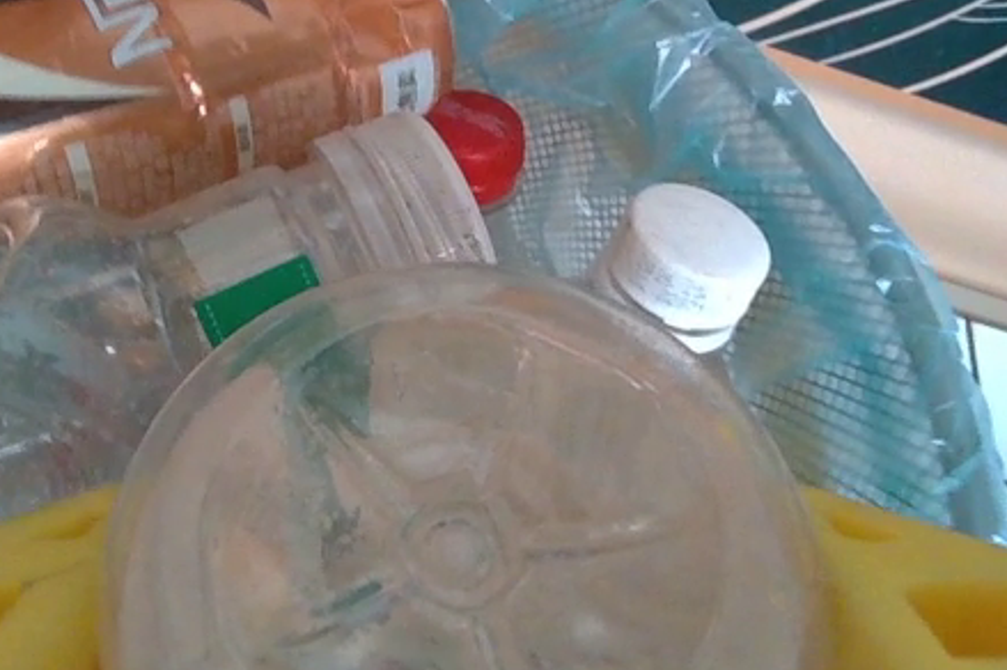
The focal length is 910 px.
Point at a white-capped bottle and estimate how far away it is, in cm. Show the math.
Location: (684, 262)
Edge pixels: (623, 223), (751, 300)
Size in the image = √((751 − 623)² + (300 − 223)²) = 149 px
Physical size ≈ 2.8 cm
Depth = focal length × physical size / size in the image = 910 × 2.8 / 149 = 17.1 cm
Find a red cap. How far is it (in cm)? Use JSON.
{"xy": [480, 127], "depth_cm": 21.7}
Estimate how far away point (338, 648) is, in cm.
6.5
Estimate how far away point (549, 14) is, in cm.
21.3
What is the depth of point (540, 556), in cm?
7.1
